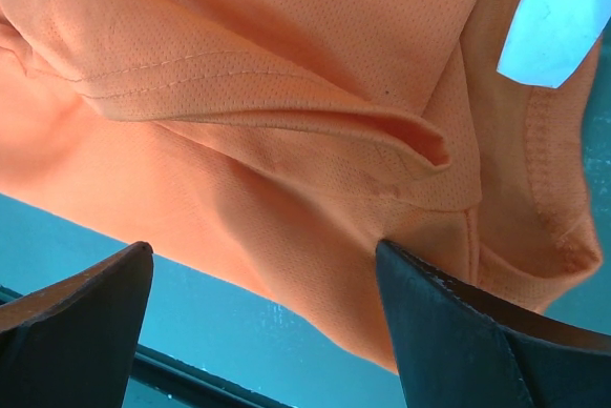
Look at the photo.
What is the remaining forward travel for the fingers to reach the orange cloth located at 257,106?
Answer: 8 millimeters
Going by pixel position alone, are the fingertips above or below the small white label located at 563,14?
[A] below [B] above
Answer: [A]
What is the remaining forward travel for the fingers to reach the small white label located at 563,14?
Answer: 12 millimeters
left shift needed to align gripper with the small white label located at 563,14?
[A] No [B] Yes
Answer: [A]
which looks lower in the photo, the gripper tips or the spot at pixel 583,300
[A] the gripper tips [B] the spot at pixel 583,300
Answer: [B]
